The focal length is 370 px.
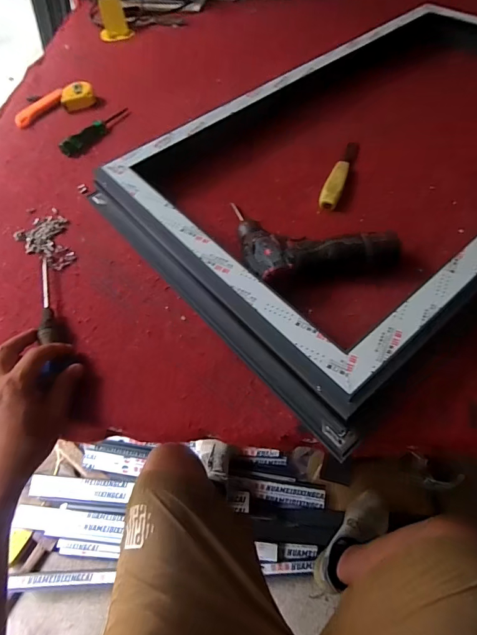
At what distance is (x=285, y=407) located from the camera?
42.9cm

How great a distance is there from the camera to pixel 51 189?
67.2 centimetres

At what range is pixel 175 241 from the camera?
1.664 feet

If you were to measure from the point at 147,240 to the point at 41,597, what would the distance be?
3.546 feet

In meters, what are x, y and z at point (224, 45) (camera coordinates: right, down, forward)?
(-0.038, -0.712, 0.971)

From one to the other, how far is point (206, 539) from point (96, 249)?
0.467 m

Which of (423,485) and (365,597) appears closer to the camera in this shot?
(365,597)

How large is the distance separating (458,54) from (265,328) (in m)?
0.838

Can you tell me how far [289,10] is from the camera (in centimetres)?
111.6

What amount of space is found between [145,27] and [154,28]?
2.7cm

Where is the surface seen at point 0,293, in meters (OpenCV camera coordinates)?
(-0.352, -0.035, 0.548)

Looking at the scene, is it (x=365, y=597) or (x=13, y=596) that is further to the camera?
(x=13, y=596)

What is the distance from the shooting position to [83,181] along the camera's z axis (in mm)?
695

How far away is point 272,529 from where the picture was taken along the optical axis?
1.043 m

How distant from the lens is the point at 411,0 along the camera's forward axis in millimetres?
1092

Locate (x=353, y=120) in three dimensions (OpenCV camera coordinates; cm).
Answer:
(22.2, -37.9, 71.6)

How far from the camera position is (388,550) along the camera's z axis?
0.637 m

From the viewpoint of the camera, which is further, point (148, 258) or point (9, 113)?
point (9, 113)

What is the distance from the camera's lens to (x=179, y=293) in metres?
0.528

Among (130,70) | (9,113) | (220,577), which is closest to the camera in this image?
(220,577)

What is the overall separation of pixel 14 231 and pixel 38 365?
317mm

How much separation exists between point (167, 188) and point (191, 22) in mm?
809

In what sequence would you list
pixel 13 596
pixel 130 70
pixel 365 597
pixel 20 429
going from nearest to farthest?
pixel 20 429
pixel 365 597
pixel 130 70
pixel 13 596
